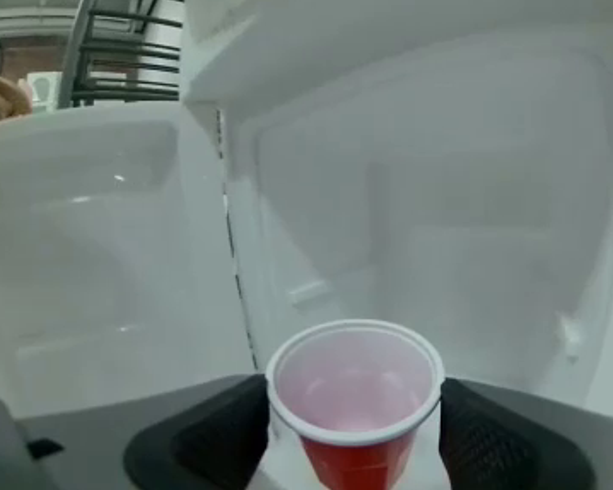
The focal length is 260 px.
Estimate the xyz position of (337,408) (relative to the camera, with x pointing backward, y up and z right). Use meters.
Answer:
(-0.096, -0.069, 0.011)

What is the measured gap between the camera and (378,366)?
97 mm

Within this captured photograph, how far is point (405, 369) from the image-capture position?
90 mm

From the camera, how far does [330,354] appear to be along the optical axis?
10.1cm

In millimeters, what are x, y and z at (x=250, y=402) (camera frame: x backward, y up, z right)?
(-77, -51, -20)

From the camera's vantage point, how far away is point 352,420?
94mm

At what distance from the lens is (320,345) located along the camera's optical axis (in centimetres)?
10.0

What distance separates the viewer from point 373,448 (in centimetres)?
6.3

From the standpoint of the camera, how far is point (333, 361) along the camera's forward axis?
0.330ft

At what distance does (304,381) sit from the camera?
9.7 cm

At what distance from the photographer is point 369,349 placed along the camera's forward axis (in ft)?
0.321

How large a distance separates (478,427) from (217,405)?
0.240 feet

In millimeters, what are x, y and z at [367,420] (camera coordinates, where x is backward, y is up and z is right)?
(-93, -74, 23)
